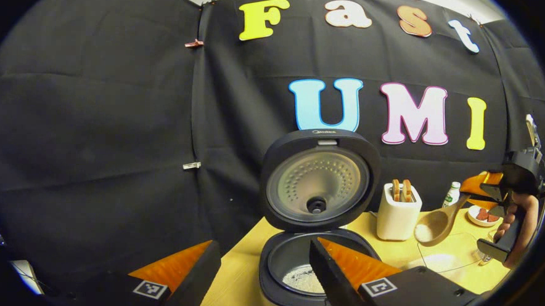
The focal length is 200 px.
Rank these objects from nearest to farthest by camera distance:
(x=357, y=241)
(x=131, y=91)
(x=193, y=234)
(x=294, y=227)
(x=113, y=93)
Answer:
(x=357, y=241) < (x=294, y=227) < (x=113, y=93) < (x=131, y=91) < (x=193, y=234)

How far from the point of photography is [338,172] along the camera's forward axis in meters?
0.359

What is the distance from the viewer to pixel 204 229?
3.182ft

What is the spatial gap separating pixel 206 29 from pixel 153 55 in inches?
16.39

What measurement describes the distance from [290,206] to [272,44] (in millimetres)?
838

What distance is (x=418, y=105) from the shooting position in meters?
0.685

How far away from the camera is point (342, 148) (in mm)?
314

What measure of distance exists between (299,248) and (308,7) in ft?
3.789

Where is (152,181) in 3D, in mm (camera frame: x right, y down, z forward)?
(-493, 137, 699)

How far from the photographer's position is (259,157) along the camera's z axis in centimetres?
92.6

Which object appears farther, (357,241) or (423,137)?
(423,137)

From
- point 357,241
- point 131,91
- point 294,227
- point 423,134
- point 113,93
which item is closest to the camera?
point 357,241

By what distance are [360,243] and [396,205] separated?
0.823 ft

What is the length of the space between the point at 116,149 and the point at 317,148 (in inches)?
26.34

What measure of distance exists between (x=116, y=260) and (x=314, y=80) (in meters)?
1.201

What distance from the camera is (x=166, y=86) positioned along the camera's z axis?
75.0cm

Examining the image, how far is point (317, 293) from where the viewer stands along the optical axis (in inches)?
8.65

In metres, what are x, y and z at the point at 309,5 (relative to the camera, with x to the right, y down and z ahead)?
(0.203, -0.863, 0.735)

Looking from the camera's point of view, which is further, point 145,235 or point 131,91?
point 145,235

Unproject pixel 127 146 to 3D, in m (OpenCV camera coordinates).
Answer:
(-0.537, -0.025, 0.592)

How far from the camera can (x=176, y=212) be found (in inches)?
31.87

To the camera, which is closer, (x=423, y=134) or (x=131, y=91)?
(x=131, y=91)

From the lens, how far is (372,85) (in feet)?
2.445
